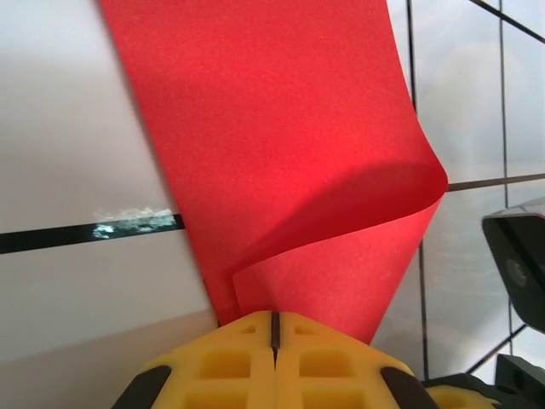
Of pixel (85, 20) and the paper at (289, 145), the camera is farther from the paper at (289, 145).
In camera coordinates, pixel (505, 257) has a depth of 12 centimeters.
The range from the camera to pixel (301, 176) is 11 centimeters.
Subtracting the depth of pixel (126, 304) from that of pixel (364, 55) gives 5 centimeters.
